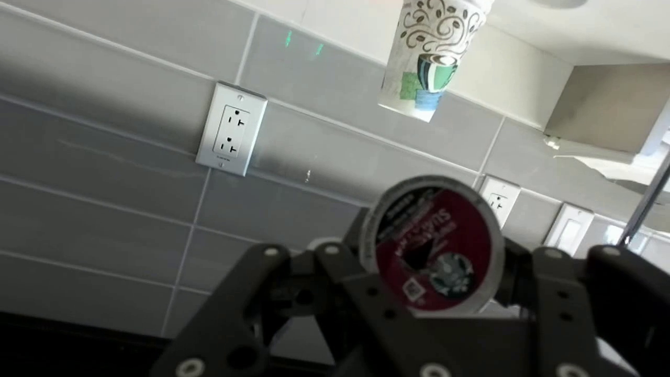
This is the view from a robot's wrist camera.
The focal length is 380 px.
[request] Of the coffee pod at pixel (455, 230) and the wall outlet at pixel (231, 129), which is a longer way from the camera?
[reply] the wall outlet
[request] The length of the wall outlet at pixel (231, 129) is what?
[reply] about 11.6 centimeters
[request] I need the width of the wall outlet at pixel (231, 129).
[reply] about 6.9 centimeters
